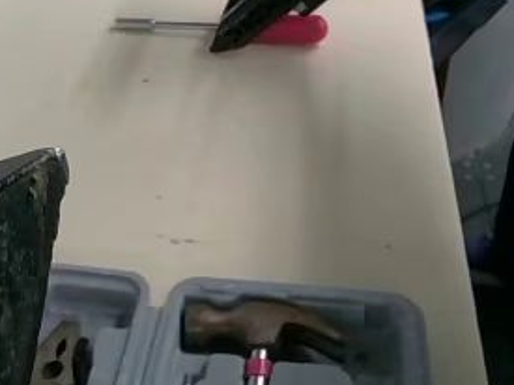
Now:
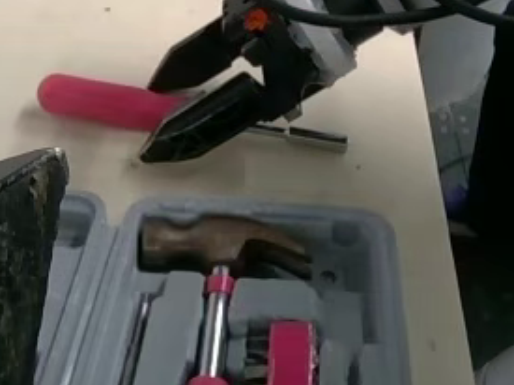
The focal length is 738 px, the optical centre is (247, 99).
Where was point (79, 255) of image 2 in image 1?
[125, 335]
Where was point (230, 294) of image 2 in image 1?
[269, 377]
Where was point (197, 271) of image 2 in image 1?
[237, 354]
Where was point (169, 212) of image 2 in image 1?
[210, 293]
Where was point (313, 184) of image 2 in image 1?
[345, 262]
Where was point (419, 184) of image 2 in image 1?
[447, 264]
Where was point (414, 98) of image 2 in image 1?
[441, 174]
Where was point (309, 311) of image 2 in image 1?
out of view
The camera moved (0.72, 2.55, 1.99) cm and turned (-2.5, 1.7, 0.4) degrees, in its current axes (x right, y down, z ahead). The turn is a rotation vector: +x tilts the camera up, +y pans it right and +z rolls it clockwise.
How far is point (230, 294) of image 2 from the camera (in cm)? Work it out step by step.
Match in image 1: (269, 377)
Lens distortion: small
Corrected for the turn = (269, 377) rotated by (2.5, -1.7, -0.4) degrees = (249, 341)
Disparity in y = 341 - 294 = 47 px
Pixels from centre = 341 - 99 = 242 px
Depth = (focal length · move down - pixels from centre · move ahead) / disparity = (738 · 2.55 - 242 · 1.99) / 47 = (1881.9 - 481.58) / 47 = 1400.32 / 47 = 29.8 cm
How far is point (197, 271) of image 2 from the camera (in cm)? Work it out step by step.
Match in image 1: (237, 354)
Lens distortion: small
Corrected for the turn = (237, 354) rotated by (2.5, -1.7, -0.4) degrees = (217, 319)
Disparity in y = 319 - 271 = 48 px
Pixels from centre = 319 - 99 = 220 px
Depth = (focal length · move down - pixels from centre · move ahead) / disparity = (738 · 2.55 - 220 · 1.99) / 48 = (1881.9 - 437.8) / 48 = 1444.1 / 48 = 30.1 cm
